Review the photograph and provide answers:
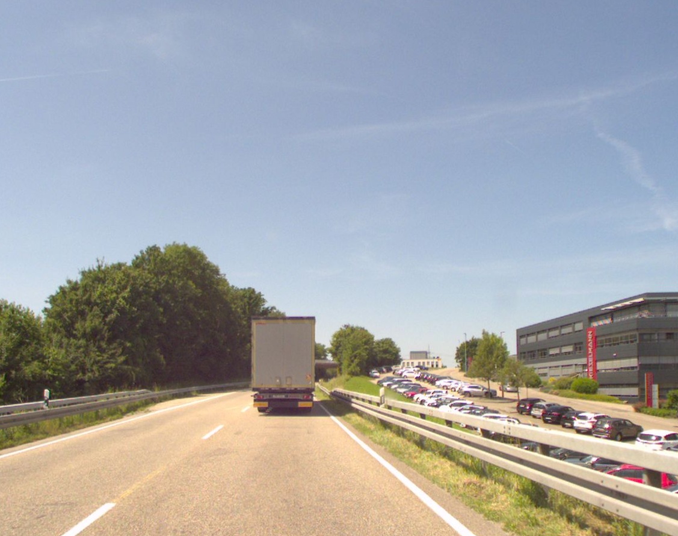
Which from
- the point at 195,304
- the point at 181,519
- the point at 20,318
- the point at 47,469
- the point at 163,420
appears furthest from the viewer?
the point at 195,304

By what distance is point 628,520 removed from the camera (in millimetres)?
4624

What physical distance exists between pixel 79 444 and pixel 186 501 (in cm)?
807

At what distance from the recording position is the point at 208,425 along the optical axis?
62.7 ft

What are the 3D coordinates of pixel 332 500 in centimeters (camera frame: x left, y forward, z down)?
(10, 721, 295)

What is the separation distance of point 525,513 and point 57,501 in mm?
5758

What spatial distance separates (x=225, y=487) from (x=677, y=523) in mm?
5665

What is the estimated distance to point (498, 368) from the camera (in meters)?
74.5

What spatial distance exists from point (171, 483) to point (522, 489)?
494 centimetres

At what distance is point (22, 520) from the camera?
19.1 ft

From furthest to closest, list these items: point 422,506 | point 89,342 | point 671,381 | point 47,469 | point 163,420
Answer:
1. point 671,381
2. point 89,342
3. point 163,420
4. point 47,469
5. point 422,506

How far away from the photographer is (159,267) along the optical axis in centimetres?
5851

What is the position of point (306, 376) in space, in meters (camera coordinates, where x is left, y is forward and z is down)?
(1.37, 22.57, 4.18)

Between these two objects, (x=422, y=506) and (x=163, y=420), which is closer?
(x=422, y=506)

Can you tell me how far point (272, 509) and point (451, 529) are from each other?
211cm

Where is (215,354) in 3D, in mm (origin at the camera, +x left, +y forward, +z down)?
(17042, 77115, 11444)

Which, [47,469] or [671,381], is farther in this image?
[671,381]

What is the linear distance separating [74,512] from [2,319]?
35.0m

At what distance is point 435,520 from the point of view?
20.4ft

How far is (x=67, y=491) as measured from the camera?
7.59 meters

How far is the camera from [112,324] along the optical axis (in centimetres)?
4338

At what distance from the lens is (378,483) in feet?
27.8

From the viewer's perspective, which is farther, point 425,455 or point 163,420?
point 163,420
